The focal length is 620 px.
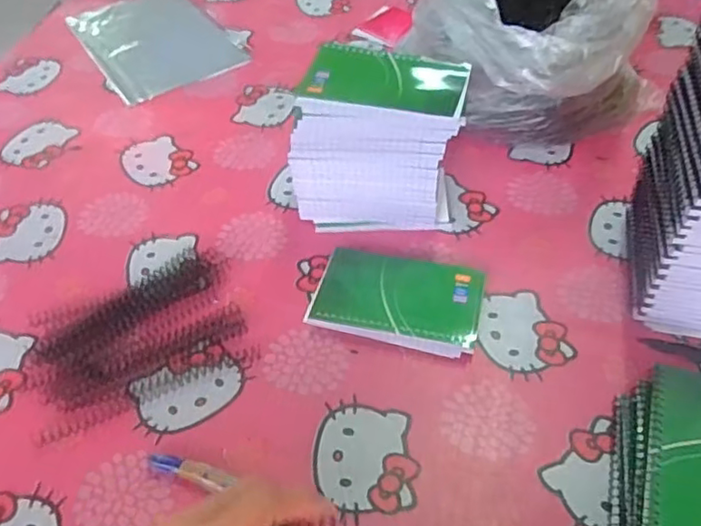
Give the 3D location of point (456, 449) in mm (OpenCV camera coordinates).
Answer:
(77, 135, 455)

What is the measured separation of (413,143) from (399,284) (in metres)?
0.12

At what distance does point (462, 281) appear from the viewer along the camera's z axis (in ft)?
1.76

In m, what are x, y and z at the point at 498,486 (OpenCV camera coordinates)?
(0.103, 0.156, 0.437)

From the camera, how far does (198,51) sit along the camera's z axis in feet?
2.77

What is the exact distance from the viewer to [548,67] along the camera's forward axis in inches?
19.91

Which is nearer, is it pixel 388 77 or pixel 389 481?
pixel 389 481

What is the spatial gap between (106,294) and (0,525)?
19.9cm

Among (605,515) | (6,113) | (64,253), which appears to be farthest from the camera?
(6,113)

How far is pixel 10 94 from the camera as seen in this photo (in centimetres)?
79.0

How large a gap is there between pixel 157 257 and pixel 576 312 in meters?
0.38

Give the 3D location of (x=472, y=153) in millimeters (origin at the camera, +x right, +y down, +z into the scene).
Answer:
(132, -118, 670)

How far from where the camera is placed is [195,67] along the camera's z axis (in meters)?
0.82

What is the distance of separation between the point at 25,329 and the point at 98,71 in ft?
1.40

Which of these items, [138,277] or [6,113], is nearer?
[138,277]

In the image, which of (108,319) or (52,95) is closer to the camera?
(108,319)

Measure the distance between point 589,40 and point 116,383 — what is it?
475 millimetres

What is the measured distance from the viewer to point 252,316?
0.54 meters

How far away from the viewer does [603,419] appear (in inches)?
18.35

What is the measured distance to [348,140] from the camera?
52.7cm

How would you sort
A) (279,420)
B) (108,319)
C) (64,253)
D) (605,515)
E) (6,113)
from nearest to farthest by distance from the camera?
1. (605,515)
2. (279,420)
3. (108,319)
4. (64,253)
5. (6,113)

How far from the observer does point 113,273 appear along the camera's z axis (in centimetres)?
57.4

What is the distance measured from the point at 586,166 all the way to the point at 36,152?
60.9cm
